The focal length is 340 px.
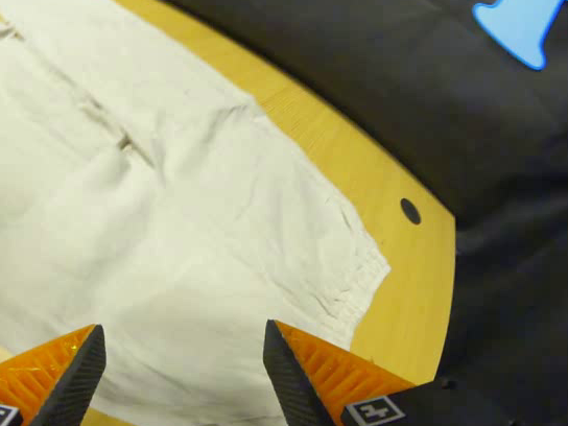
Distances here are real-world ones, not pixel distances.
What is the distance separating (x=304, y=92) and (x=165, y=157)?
1.132 ft

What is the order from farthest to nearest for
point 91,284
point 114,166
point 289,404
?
point 114,166 → point 91,284 → point 289,404

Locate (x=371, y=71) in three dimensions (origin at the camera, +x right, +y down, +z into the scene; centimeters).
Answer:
(16.3, -25.9, 50.8)

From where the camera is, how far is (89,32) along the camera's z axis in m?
0.35

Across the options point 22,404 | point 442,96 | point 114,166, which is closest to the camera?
point 22,404

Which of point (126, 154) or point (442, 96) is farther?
point (442, 96)

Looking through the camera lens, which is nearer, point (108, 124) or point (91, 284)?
point (91, 284)

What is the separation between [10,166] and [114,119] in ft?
0.39

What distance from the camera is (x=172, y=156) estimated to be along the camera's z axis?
293mm

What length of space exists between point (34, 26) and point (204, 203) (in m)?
0.39

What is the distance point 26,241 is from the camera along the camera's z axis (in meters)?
0.17

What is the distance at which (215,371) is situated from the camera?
20.0 cm

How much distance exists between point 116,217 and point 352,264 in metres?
0.24

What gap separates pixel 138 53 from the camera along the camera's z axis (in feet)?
1.22

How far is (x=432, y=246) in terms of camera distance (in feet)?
1.58

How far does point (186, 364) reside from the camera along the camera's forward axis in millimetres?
192

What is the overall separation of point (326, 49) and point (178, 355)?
1.782 ft

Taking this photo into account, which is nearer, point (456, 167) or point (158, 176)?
point (158, 176)

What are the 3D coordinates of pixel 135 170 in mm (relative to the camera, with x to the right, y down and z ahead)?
(-125, -40, 260)

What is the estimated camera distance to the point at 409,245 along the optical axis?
44.1 cm

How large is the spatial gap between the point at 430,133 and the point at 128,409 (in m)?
0.59

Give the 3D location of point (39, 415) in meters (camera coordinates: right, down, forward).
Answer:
(-0.060, 0.068, 0.058)

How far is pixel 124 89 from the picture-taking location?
0.31 meters
